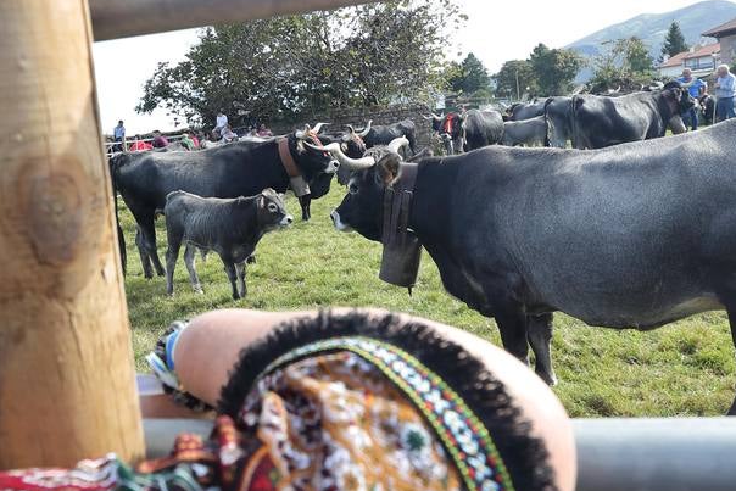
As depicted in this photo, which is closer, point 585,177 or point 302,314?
point 302,314

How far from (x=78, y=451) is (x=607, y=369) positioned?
615cm

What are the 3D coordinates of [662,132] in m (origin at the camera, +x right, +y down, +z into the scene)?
(6.15, -2.49, 20.29)

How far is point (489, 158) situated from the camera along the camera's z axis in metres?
6.23

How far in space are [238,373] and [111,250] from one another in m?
0.21

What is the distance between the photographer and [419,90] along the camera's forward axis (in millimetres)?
33705

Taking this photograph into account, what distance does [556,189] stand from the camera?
5644 mm

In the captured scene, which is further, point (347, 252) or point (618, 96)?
point (618, 96)

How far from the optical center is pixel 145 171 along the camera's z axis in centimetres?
1230

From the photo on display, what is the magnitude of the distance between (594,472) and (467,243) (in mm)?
5091

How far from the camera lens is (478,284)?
20.6 ft

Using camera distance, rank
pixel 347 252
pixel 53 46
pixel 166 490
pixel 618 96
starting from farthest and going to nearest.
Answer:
1. pixel 618 96
2. pixel 347 252
3. pixel 53 46
4. pixel 166 490

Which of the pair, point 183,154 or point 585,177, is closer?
point 585,177

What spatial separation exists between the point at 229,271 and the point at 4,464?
9043mm

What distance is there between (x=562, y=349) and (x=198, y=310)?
3.95 meters

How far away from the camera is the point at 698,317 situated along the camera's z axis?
7.80 meters

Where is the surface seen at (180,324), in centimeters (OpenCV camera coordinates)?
(-28, 12, 130)

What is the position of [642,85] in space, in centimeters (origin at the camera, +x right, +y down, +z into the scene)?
(1095, -665, 3843)

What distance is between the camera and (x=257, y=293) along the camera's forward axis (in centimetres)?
1008

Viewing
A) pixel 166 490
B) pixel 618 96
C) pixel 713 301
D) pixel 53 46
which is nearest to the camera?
pixel 166 490

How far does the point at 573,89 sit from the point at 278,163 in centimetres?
4706

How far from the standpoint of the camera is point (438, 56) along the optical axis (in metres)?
33.5

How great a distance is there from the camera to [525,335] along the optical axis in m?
6.08
